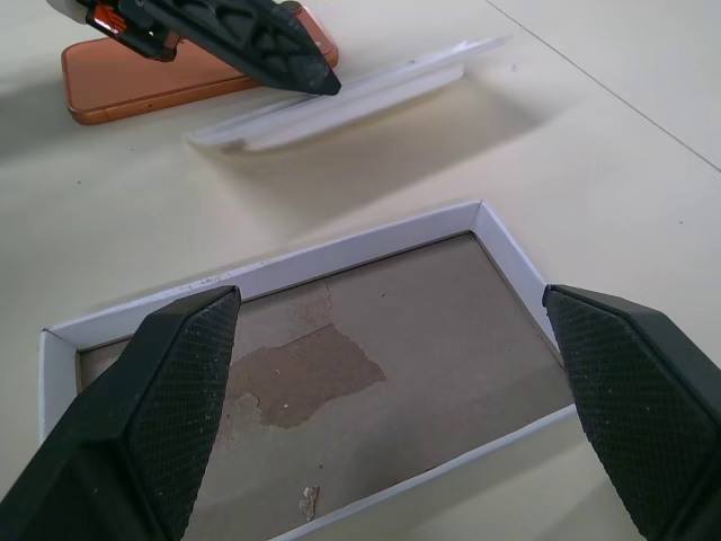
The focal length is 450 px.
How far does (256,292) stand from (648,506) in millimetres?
151

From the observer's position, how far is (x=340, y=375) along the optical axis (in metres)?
0.17

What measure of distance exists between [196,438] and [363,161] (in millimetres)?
185

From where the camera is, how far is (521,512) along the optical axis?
13.9cm

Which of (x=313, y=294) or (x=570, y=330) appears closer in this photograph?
(x=570, y=330)

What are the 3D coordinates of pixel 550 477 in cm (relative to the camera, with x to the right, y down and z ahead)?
(6.4, 6.8, 14.4)

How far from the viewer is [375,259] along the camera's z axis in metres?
0.20

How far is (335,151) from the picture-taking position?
239 mm

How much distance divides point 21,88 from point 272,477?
11.65 inches

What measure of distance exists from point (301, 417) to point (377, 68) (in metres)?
0.22

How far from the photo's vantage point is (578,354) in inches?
3.46

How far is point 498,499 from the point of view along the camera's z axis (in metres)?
0.14

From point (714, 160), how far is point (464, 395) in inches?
7.62

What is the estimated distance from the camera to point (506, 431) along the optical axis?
155mm

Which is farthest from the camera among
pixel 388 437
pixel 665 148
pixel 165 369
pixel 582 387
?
pixel 665 148

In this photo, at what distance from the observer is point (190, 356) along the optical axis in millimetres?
74

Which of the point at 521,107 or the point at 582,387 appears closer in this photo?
the point at 582,387

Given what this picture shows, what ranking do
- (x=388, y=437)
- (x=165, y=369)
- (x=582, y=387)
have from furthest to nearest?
(x=388, y=437)
(x=582, y=387)
(x=165, y=369)

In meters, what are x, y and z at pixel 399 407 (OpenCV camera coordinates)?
(0.016, 0.050, 0.161)

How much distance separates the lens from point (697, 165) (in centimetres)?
22.9

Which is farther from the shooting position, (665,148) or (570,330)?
(665,148)

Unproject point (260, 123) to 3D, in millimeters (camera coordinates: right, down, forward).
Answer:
(-52, -82, 247)

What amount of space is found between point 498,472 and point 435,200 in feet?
0.41
